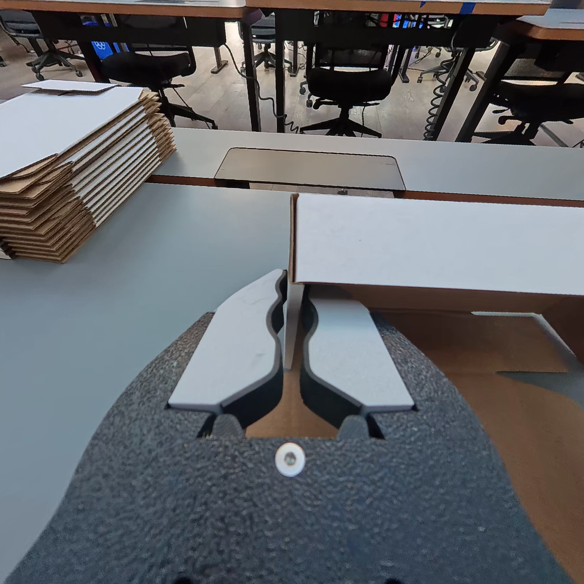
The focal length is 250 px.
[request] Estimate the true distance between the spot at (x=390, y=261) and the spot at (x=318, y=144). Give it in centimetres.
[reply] approx. 37.8 cm
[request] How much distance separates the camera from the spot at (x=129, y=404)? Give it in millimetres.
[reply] approx. 63 mm
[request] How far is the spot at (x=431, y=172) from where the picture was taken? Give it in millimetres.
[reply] approx. 348 mm
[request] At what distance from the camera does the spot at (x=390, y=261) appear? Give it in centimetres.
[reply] approx. 9.4 cm
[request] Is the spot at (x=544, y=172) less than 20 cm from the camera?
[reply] no
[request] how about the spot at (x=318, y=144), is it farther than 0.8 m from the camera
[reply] no
